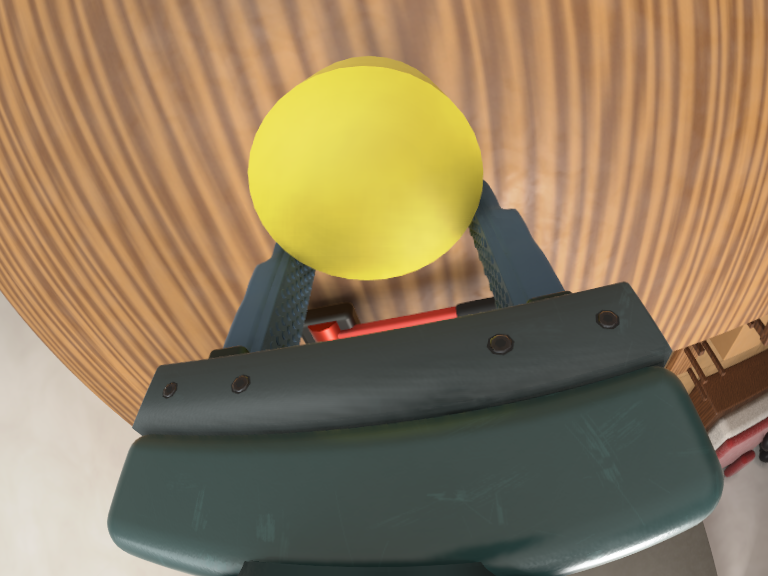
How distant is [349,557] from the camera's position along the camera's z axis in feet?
0.12

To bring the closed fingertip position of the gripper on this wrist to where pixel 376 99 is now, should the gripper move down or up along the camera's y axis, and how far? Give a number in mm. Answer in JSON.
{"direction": "up", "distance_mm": 22}

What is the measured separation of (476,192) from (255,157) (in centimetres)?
7.1

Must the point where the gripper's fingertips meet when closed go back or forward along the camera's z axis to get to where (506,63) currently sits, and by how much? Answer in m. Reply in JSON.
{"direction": "forward", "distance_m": 0.105}

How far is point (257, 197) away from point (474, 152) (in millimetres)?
70

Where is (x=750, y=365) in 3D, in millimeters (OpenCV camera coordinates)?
(3015, 638, 1819)

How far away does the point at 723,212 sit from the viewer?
13.09 inches

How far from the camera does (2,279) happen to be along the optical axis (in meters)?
0.40

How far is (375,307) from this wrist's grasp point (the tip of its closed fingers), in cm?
29.2

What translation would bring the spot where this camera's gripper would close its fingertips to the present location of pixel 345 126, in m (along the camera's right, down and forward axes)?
(-0.011, -0.015, -0.058)

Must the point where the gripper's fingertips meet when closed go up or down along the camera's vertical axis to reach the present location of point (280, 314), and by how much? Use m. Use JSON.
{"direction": "down", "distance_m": 0.038}

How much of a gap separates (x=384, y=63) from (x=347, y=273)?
74 mm

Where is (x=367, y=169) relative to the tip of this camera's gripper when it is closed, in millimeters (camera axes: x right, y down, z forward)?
(-6, -5, -49)

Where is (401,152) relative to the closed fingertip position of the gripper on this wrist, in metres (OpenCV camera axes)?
(0.004, -0.009, -0.052)

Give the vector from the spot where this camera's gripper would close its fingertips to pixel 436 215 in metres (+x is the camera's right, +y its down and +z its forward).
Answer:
(0.016, 0.007, -0.039)

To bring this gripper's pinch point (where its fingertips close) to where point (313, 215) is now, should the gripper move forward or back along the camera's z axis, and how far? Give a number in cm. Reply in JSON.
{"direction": "back", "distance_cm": 3.9}

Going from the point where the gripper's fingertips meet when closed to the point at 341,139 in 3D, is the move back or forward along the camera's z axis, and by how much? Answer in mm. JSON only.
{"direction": "back", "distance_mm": 55}

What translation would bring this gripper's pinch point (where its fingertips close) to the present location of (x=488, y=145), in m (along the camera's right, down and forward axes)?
(0.096, -0.102, 0.156)

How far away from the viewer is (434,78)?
267 mm

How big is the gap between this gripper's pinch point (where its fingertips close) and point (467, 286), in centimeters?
28.5
